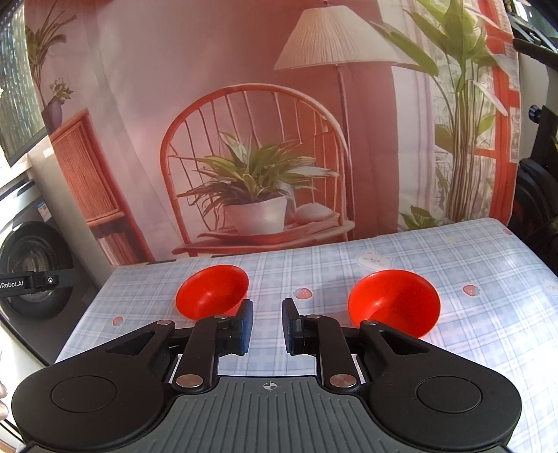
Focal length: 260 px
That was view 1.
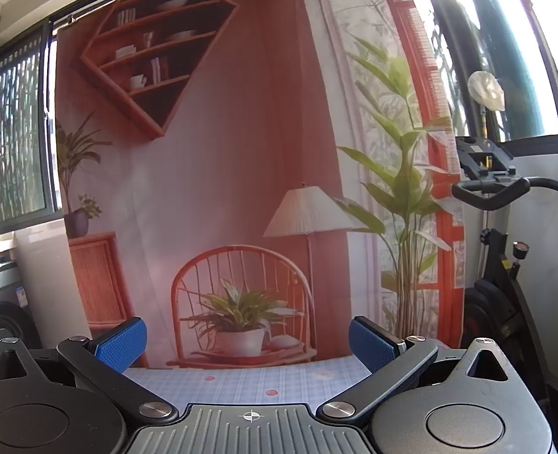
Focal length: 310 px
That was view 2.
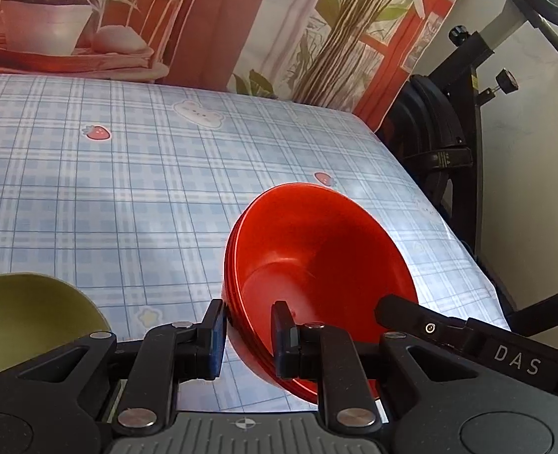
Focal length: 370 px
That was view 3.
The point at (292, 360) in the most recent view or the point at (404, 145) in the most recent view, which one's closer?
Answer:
point at (292, 360) in the most recent view
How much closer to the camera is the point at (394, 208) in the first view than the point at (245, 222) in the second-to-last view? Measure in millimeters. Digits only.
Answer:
261
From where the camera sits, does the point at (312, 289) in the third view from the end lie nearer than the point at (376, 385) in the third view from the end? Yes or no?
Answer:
no
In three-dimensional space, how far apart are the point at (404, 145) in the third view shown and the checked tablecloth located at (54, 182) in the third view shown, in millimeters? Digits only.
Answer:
790
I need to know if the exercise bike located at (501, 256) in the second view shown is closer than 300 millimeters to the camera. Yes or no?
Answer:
no
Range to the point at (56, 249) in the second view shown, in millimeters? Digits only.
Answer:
1202
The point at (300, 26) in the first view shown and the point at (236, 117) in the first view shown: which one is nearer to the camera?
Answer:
point at (300, 26) in the first view shown
